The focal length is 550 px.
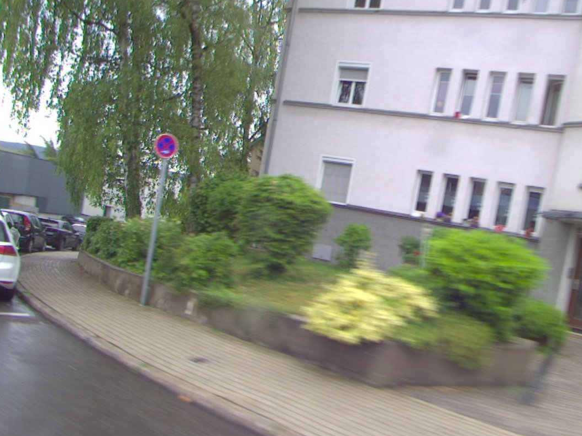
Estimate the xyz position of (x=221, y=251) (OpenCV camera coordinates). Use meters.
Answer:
(-1.12, 0.55, 9.45)

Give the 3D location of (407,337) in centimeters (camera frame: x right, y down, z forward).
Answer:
(130, 128, 591)

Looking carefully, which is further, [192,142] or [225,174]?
[192,142]

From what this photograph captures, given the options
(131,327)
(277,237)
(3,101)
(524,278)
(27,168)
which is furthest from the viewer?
(27,168)

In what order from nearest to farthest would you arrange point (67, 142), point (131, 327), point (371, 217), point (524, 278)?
point (524, 278)
point (131, 327)
point (371, 217)
point (67, 142)

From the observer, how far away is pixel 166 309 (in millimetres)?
9928

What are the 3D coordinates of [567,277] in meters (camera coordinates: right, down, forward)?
(6.63, 1.35, 12.23)

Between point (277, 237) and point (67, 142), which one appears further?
point (67, 142)

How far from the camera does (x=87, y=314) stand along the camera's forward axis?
920cm

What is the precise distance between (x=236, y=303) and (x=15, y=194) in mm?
52840

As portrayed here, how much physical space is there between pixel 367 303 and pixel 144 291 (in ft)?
18.5

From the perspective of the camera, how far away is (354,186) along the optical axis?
1701 centimetres

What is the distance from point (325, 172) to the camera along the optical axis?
17695mm

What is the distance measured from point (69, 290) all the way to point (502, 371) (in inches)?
352

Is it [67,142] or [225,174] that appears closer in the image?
[225,174]

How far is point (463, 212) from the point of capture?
1519cm

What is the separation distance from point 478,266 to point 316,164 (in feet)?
38.5

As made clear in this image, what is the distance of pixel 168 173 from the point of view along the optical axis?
19.0 m

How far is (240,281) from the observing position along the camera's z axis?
9.79m

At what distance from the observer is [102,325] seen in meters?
8.40

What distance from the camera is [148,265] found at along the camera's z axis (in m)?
11.2

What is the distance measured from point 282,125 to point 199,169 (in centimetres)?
388

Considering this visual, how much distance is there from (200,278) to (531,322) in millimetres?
5941
